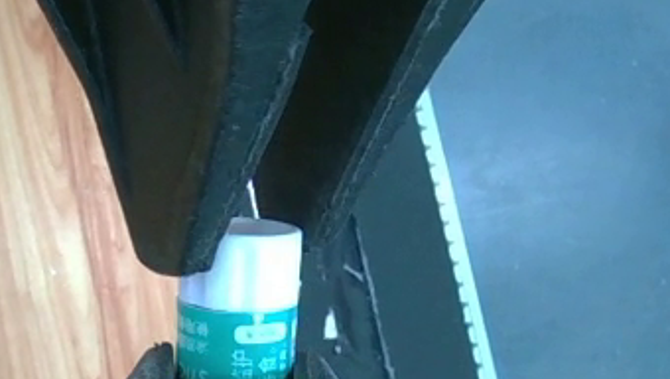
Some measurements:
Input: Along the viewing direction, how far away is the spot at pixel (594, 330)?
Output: 49.9 centimeters
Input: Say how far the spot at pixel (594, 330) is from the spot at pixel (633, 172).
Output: 10.9 centimeters
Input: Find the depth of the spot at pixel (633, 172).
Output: 55.0 centimeters
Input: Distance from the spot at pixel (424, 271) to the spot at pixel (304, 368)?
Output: 32.1 centimeters
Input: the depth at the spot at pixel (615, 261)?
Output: 52.2 centimeters
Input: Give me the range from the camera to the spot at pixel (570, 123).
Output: 53.3 centimeters
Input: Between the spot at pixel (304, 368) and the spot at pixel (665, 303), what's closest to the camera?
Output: the spot at pixel (304, 368)
